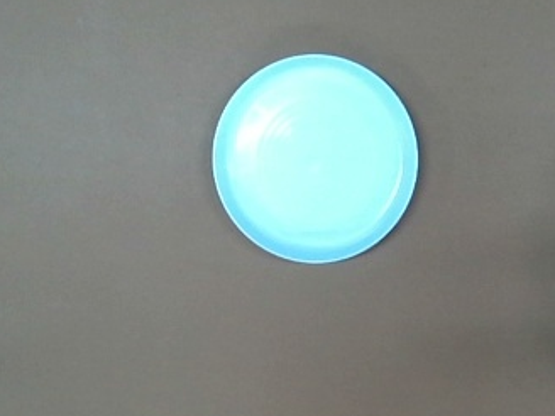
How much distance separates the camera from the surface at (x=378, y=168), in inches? about 23.8 inches
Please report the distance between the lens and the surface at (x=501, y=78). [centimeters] about 59.3 centimeters
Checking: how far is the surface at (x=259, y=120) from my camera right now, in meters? about 0.614 meters
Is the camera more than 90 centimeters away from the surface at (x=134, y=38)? no
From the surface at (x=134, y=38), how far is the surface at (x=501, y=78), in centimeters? about 33.6 centimeters
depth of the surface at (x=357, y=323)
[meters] about 0.624 meters
